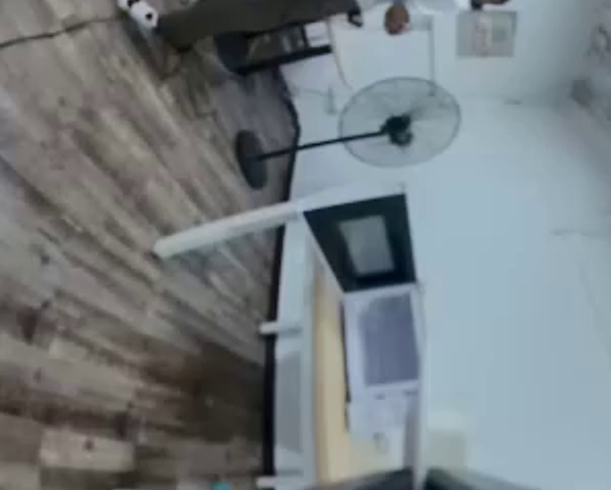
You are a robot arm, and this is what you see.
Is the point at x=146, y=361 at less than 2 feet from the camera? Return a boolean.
false
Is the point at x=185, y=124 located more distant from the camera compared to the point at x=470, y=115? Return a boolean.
false
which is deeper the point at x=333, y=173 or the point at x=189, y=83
the point at x=333, y=173
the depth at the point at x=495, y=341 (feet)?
4.6 feet
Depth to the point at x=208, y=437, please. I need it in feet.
3.8 feet
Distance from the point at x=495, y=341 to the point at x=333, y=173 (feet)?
5.6 feet
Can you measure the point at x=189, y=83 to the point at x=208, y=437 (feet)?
5.2 feet
